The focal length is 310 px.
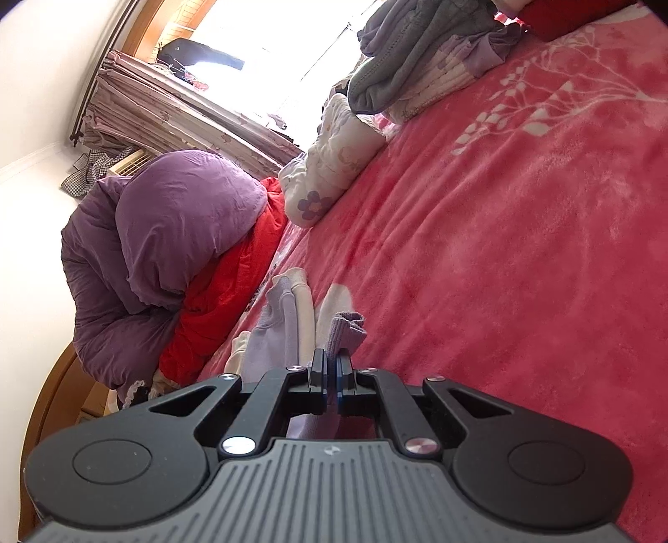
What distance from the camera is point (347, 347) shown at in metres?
0.129

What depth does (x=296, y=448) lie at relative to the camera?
0.056 m

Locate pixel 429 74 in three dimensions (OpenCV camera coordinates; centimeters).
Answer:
(12.7, -26.6, 31.8)

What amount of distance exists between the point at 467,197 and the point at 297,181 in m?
0.361

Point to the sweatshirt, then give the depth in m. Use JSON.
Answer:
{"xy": [276, 330], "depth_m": 0.348}

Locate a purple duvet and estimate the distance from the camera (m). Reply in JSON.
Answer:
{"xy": [167, 234], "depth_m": 0.650}

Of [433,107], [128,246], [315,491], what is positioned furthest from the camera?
[128,246]

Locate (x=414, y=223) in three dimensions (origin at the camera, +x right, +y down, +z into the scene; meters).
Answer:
(0.069, -0.048, 0.245)

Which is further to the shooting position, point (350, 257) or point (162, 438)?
point (350, 257)

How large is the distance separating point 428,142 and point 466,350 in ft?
0.809

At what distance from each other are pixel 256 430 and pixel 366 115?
19.68 inches

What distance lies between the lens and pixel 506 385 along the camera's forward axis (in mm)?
114

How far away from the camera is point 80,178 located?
1753mm

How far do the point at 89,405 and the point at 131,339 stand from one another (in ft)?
2.255

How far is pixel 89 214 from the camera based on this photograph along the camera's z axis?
0.692 m

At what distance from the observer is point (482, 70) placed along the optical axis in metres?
0.265

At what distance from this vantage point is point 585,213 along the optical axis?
0.112 m

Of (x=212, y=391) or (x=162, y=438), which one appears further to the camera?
(x=212, y=391)

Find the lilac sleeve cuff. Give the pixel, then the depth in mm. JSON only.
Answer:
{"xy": [345, 334], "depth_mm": 126}

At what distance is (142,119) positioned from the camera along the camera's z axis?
1872 mm
